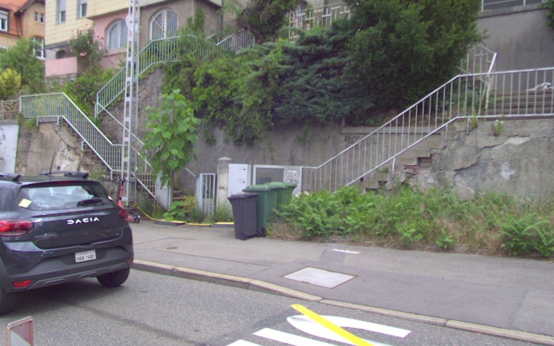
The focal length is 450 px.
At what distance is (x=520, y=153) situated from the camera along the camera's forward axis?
8.72m

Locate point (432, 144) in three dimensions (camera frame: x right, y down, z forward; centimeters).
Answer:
(315, -58, 950)

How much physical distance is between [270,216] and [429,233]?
3.14m

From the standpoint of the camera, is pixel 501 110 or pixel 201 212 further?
pixel 201 212

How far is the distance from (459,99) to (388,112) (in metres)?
1.78

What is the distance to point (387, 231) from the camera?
27.2ft

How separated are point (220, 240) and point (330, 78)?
519 cm

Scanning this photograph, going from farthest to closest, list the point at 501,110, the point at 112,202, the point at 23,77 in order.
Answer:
the point at 23,77, the point at 501,110, the point at 112,202

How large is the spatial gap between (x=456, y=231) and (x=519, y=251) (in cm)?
95

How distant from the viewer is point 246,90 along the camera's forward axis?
38.3 ft

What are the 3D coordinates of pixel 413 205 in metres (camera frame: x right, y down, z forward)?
(2.54, 0.59, 8.67)

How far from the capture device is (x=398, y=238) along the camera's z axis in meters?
8.17

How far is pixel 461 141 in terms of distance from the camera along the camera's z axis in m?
9.24

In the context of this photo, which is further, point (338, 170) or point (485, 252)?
point (338, 170)

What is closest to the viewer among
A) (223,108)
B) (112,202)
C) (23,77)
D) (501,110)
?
(112,202)

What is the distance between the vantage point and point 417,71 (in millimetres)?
10395

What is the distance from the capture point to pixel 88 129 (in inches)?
586

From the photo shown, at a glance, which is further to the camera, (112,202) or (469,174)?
(469,174)

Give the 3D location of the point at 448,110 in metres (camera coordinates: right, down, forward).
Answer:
(4.19, -1.50, 11.46)

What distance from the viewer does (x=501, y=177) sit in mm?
8923

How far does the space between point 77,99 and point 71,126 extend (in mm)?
3987

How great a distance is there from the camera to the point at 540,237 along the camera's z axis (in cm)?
697

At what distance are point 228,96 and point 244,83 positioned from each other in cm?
71
